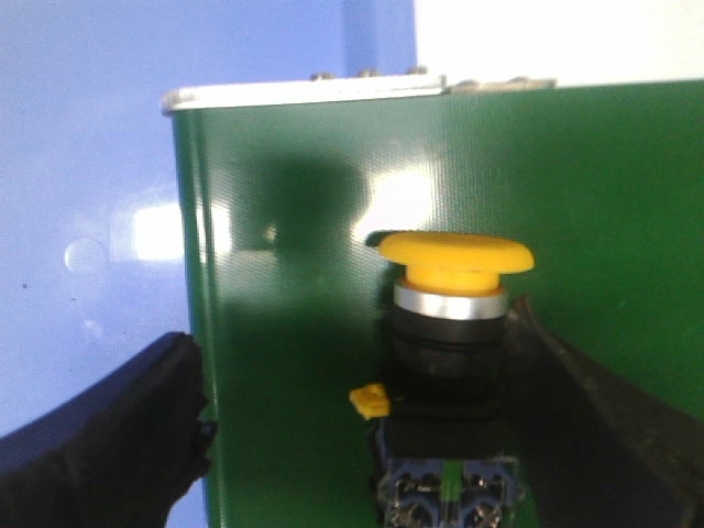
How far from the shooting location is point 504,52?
0.23 m

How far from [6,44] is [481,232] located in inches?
7.68

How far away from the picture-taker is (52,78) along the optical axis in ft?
0.70

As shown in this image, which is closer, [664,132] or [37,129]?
[664,132]

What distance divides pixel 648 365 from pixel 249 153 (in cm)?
13.4

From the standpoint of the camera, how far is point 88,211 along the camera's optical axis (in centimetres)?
21.6

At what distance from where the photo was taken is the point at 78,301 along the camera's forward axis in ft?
0.71

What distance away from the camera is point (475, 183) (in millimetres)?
158

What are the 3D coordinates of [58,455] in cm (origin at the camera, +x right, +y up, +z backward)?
(-3.7, -2.7, -6.9)

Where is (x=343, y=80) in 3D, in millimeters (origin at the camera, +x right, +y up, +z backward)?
(-3, 45, -152)

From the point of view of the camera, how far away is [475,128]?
0.513 ft

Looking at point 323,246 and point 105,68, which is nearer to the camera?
point 323,246

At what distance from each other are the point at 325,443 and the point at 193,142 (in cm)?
9.5

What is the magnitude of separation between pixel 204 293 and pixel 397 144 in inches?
2.79

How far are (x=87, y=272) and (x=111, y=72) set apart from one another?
0.08 m

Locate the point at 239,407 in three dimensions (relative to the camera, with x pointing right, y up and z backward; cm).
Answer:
(-3.3, -4.9, -15.8)

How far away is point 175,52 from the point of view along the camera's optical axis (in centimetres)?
21.5

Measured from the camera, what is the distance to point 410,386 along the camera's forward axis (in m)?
0.14

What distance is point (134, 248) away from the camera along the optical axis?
8.56 inches

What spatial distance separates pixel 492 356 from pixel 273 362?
0.06 m
